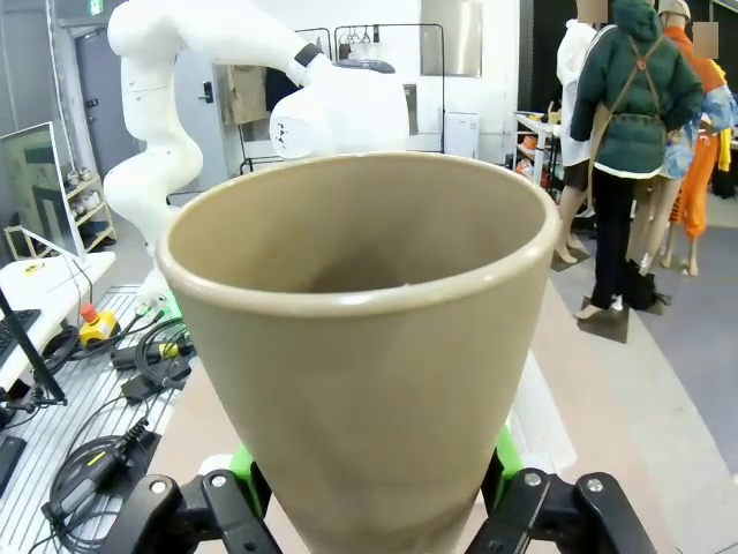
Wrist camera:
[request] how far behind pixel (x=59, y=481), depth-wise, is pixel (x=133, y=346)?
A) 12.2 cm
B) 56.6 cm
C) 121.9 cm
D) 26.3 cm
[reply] D) 26.3 cm
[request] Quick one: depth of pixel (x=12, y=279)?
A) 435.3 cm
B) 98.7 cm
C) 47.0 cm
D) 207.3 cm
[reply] B) 98.7 cm
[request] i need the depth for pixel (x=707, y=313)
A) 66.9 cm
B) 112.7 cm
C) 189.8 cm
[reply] C) 189.8 cm
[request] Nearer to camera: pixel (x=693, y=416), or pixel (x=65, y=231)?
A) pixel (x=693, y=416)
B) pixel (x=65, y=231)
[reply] B) pixel (x=65, y=231)
